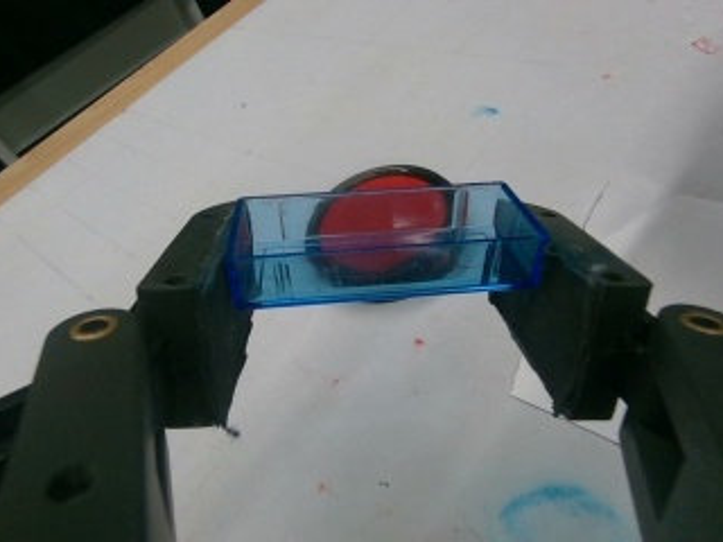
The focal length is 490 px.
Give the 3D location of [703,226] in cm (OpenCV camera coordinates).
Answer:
(12.6, -1.6, 18.3)

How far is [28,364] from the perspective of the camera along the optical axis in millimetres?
230

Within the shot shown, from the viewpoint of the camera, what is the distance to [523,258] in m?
0.08

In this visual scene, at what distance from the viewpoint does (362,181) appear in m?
0.23

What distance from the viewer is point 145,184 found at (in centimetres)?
30.1

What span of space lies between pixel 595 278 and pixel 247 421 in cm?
14.8

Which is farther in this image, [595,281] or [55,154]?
[55,154]

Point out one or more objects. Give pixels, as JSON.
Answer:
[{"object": "clear blue rectangular cap", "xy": [382, 258]}]

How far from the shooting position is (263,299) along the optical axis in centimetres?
8.2

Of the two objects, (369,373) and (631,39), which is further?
(631,39)

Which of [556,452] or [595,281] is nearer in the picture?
[595,281]

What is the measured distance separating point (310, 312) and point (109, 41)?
166.8 cm

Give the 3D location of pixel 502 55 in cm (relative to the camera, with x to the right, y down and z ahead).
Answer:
(8.2, -12.5, 28.5)

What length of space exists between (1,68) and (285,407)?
1.59 metres

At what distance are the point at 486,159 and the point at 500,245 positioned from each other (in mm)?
169

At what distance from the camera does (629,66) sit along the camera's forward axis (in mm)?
250

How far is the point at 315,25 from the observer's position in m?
0.38

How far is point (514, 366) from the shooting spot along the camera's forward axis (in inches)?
6.64
